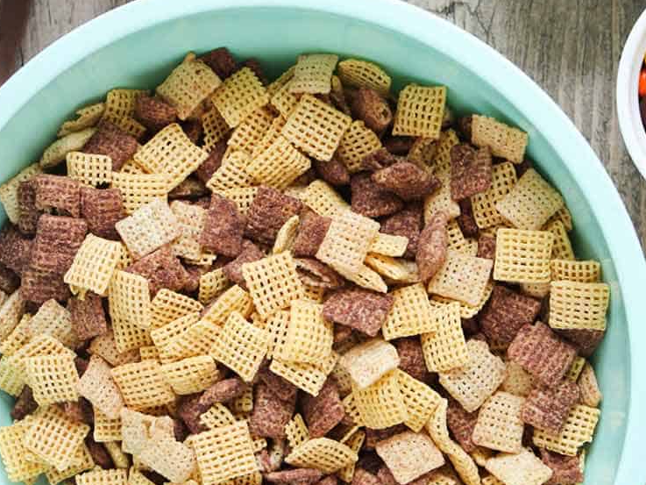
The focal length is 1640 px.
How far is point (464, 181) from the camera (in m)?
0.557
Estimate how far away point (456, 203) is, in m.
0.561
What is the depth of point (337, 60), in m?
0.563
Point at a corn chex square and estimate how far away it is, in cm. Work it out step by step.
Position in the image: (223, 452)
Opposite edges: (197, 463), (252, 442)
Size in the image = √((252 - 197)² + (463 - 442)²) = 59 px
Actual size ≈ 1.9 cm
Distance = focal length × actual size / size in the image = 1640 × 1.9 / 59 = 52.8 cm
